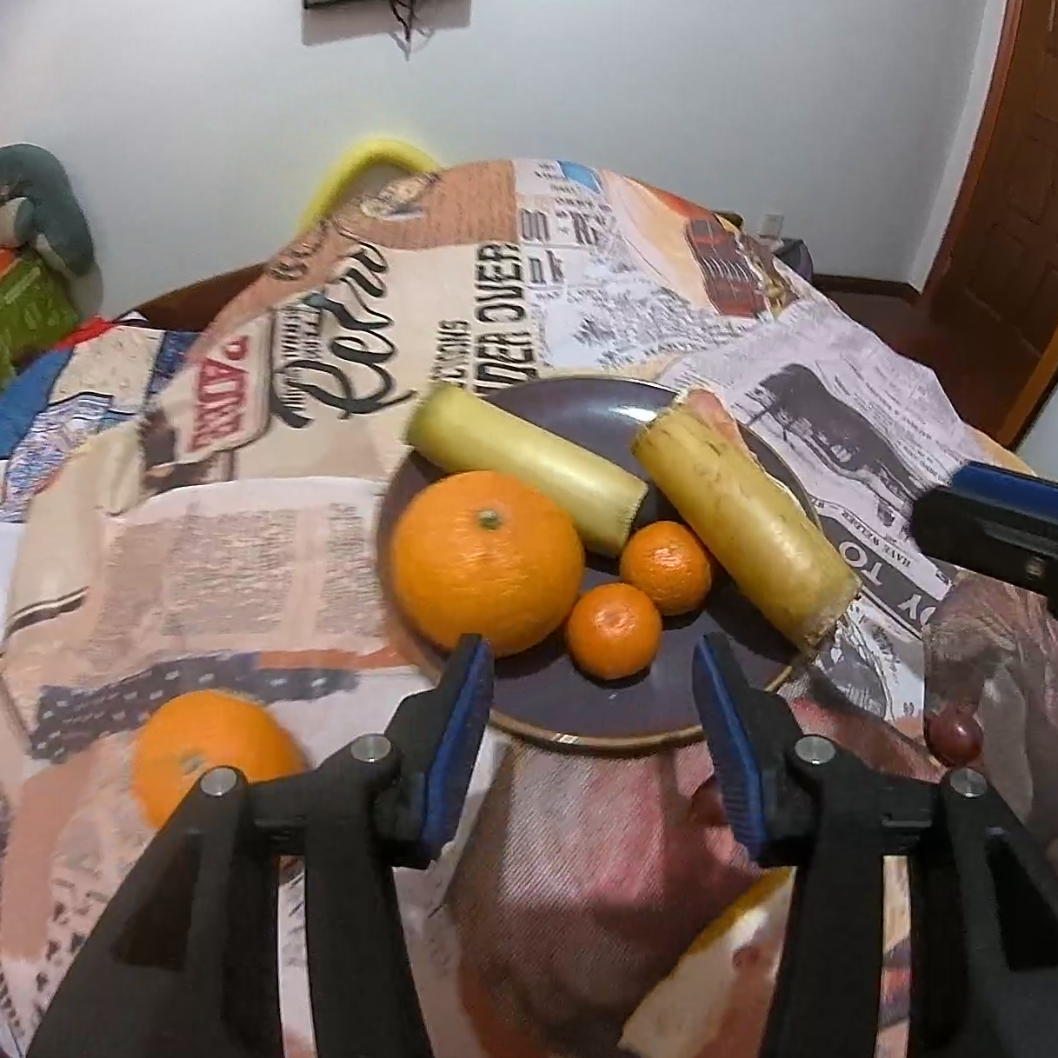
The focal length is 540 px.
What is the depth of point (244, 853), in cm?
5.2
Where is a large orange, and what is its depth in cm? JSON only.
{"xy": [486, 557], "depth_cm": 16.1}
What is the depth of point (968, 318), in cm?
167.8
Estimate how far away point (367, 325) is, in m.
0.38
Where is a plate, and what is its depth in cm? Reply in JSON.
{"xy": [548, 702], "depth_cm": 17.7}
